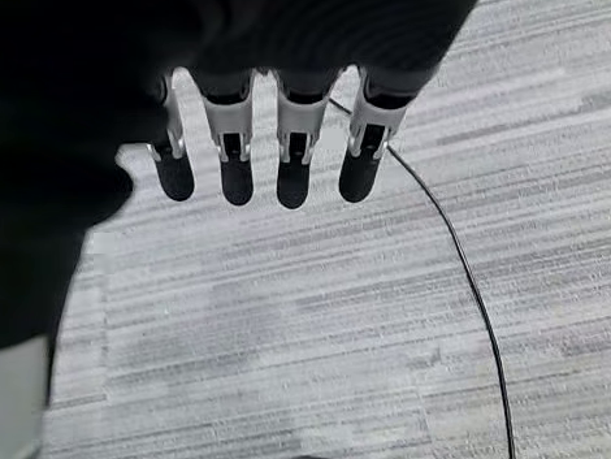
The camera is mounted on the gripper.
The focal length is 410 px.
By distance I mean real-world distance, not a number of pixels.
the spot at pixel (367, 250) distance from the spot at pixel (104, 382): 438 mm.
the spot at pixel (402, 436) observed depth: 528 mm.
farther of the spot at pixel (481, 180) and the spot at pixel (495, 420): The spot at pixel (481, 180).
